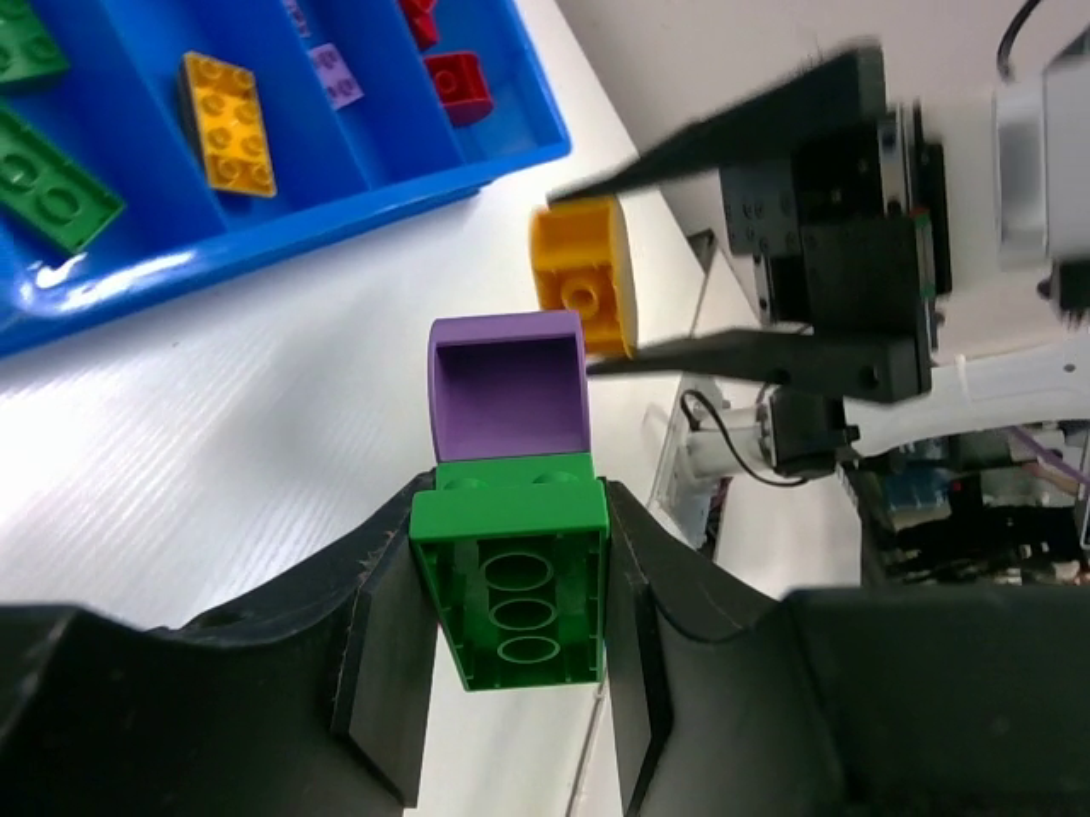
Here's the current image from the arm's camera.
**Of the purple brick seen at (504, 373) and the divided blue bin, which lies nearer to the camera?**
The purple brick is in front.

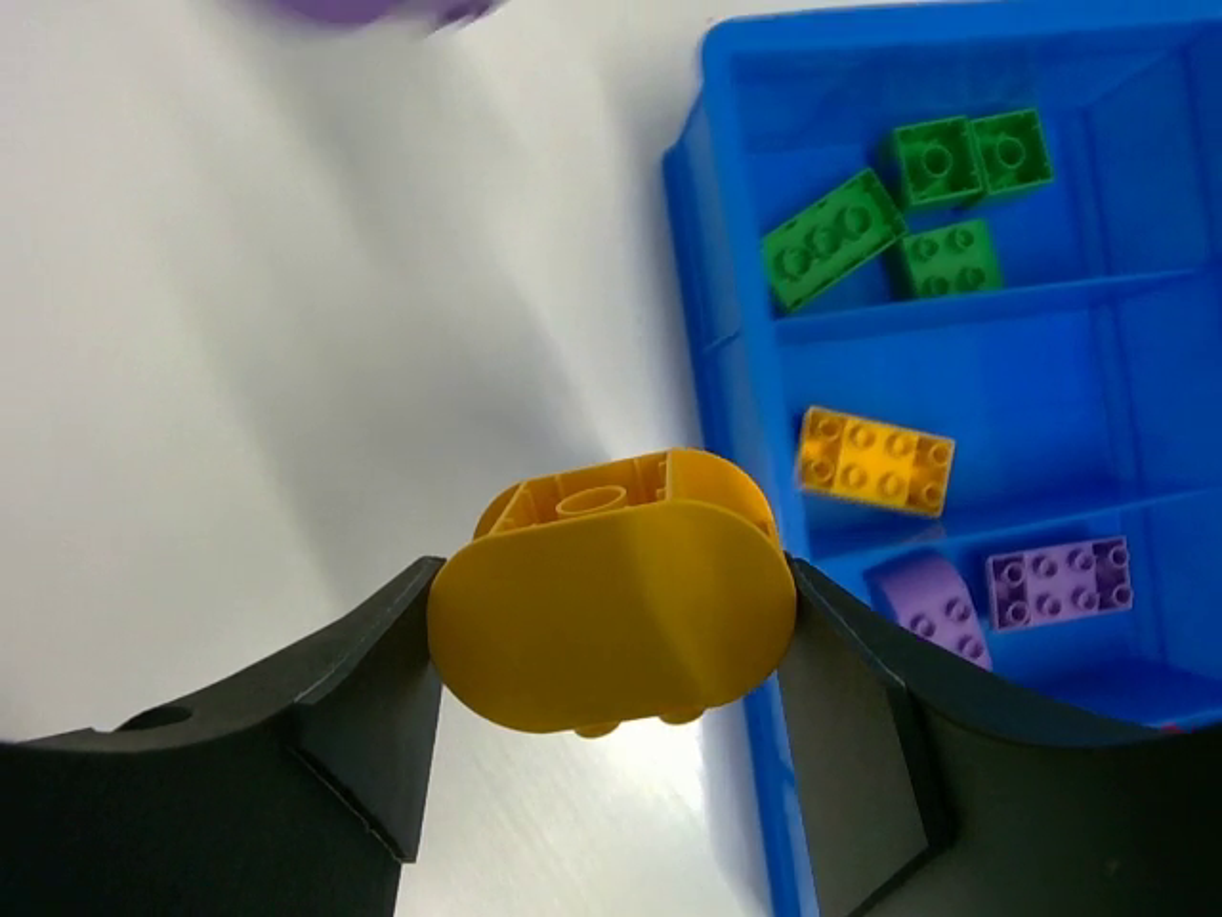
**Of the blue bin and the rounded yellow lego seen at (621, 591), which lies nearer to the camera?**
The rounded yellow lego is in front.

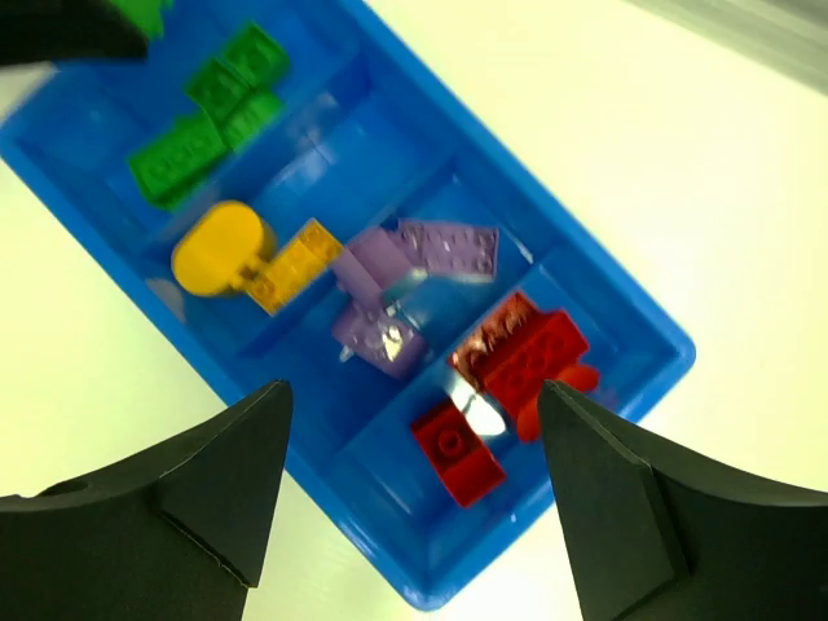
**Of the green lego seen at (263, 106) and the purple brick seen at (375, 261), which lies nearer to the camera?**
The purple brick is in front.

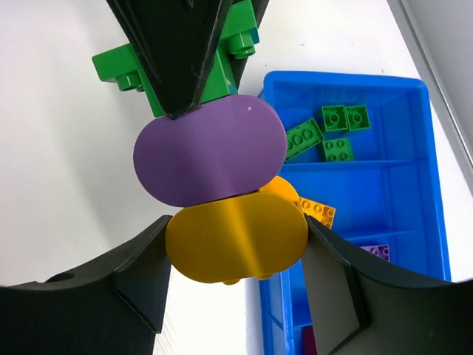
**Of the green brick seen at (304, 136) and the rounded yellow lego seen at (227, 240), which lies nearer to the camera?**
The rounded yellow lego is in front.

